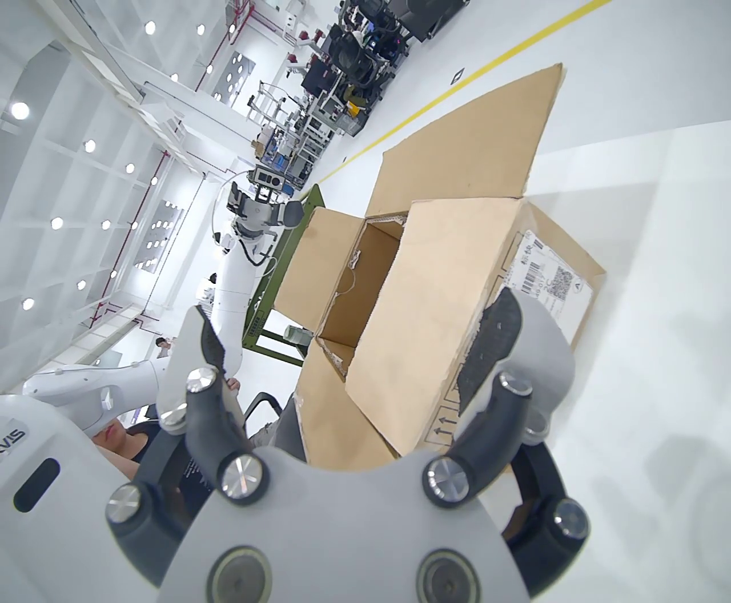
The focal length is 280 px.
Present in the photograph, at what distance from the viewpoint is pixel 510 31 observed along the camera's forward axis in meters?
1.75

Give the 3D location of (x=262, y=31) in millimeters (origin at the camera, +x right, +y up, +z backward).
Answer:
(-2051, 5787, -5672)

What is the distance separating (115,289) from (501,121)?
7.95 m

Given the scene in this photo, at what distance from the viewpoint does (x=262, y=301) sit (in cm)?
102.8

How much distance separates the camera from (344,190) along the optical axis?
11.745 ft

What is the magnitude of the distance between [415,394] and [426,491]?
186 mm

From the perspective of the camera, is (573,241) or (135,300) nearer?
(573,241)

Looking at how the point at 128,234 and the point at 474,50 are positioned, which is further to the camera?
the point at 128,234

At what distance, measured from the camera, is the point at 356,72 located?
3829 millimetres

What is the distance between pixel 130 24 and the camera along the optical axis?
3575mm

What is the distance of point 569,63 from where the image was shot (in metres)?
1.19

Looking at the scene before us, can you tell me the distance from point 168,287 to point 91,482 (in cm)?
707.2

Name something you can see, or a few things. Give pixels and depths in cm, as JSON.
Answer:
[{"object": "dark green cart", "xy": [257, 321], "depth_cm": 104.2}, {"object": "box", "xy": [434, 286], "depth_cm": 25.2}]

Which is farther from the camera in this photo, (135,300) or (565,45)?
(135,300)

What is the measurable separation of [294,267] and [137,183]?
747.7 centimetres

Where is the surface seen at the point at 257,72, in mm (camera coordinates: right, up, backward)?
(-2199, 4890, -5843)

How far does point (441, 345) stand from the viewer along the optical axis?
225mm

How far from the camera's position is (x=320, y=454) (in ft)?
1.09
